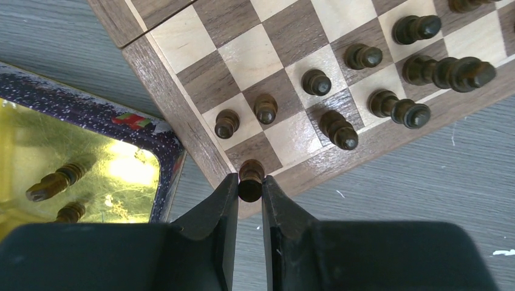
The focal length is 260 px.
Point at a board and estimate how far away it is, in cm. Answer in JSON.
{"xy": [233, 51], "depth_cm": 16.0}
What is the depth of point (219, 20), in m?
0.154
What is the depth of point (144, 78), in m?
0.166
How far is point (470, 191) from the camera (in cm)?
21.7
